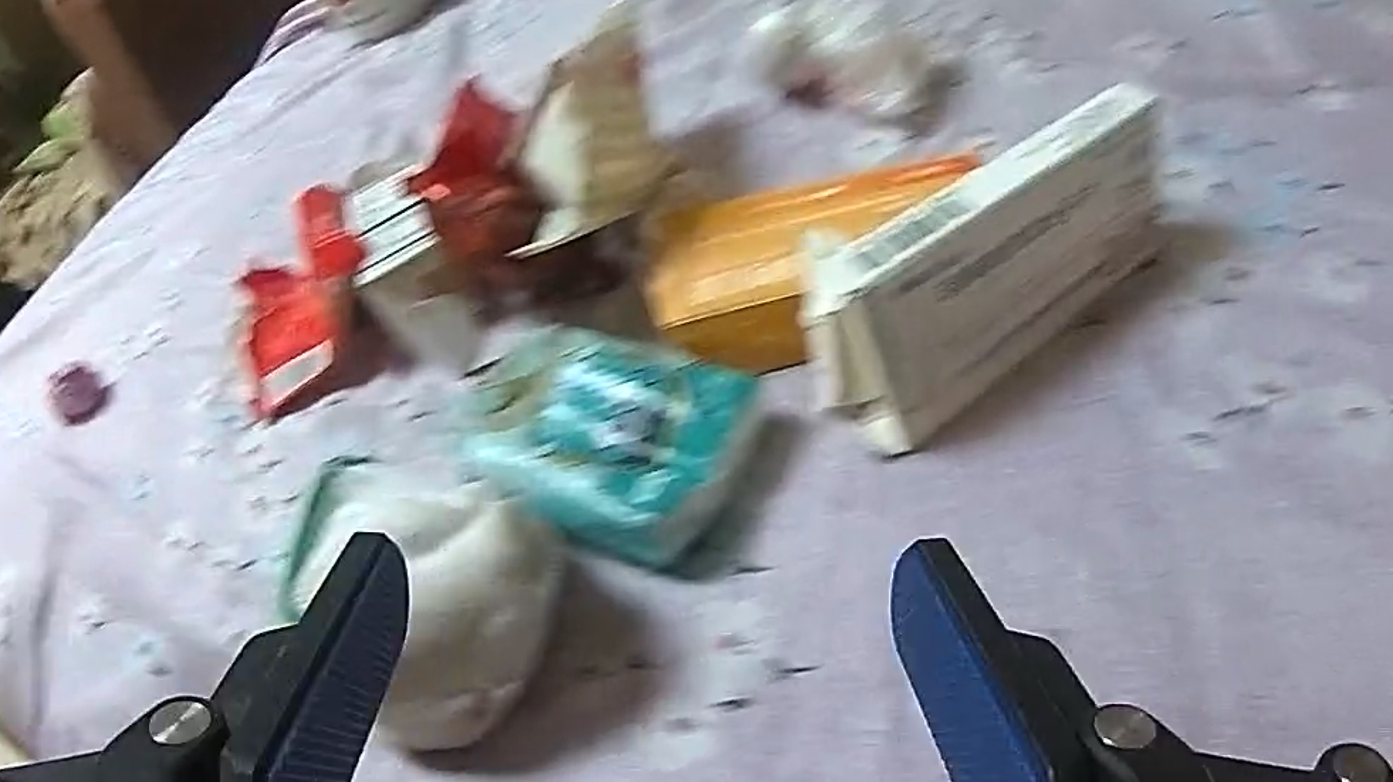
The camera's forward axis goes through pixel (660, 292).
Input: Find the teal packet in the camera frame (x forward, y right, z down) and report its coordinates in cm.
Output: (22.2, -0.6, 2.7)
